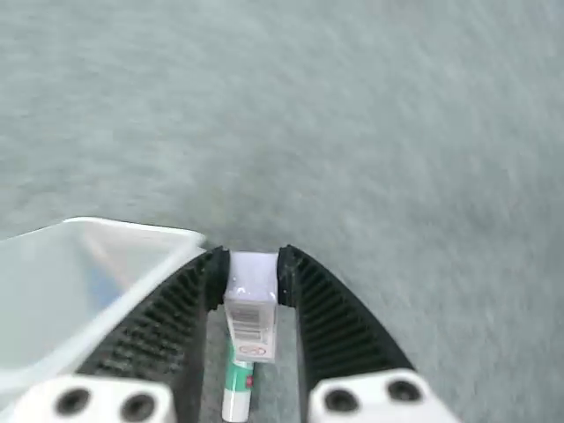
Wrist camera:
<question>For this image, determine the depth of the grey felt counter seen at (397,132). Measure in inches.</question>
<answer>13.0</answer>
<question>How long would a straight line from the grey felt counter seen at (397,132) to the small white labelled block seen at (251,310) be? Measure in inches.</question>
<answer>9.4</answer>
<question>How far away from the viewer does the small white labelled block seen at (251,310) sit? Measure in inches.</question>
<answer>5.4</answer>
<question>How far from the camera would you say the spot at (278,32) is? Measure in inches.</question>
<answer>13.8</answer>
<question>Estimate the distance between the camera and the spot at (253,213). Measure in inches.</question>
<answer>12.8</answer>
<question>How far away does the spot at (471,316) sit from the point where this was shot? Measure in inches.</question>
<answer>11.9</answer>
